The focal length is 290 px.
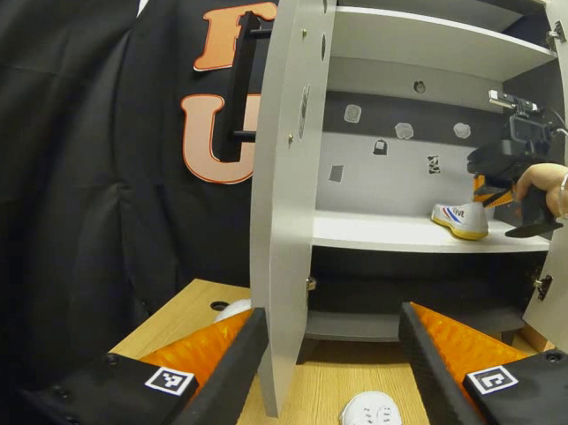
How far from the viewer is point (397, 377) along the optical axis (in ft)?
1.368

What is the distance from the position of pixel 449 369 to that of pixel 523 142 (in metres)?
0.329

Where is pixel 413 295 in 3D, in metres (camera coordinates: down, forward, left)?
(0.211, 0.536, -0.267)

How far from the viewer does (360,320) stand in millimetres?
469

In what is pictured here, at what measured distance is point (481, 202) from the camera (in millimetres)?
359

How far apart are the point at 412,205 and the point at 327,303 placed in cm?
31.8

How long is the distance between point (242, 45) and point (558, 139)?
0.553m

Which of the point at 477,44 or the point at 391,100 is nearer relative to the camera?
the point at 477,44

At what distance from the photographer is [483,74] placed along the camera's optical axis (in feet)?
1.614

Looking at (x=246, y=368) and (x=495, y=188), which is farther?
(x=495, y=188)

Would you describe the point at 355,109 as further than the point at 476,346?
Yes

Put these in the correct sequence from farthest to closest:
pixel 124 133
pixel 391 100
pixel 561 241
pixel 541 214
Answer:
pixel 124 133
pixel 391 100
pixel 561 241
pixel 541 214

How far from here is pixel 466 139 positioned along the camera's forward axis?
0.544 metres

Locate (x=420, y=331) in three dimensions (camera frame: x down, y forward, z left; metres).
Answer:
(0.068, 0.113, -0.062)

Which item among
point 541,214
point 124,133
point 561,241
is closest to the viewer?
point 541,214

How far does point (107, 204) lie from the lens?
2.515ft

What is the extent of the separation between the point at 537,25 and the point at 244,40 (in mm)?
699

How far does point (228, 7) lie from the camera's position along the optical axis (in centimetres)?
74.9

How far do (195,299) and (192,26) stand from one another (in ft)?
3.313

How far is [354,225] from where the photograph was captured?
1.607 ft

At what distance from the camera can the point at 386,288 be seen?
0.579 meters

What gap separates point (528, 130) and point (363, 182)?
1.281ft

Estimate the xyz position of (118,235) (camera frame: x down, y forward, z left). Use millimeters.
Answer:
(101, 814, 545)
